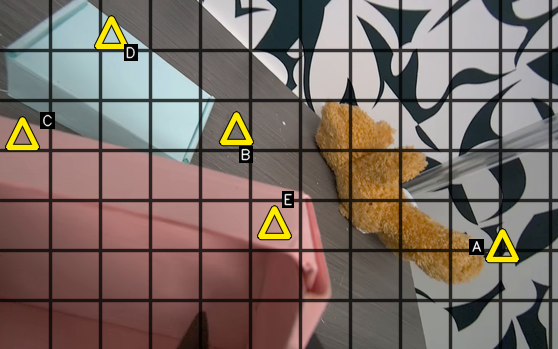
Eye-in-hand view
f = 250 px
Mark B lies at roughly 37 centimeters from the camera.
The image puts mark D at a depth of 23 centimeters.
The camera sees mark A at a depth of 55 centimeters.
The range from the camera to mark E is 7 centimeters.
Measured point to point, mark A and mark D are 72 centimeters apart.
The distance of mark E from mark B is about 31 centimeters.
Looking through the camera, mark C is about 7 centimeters away.
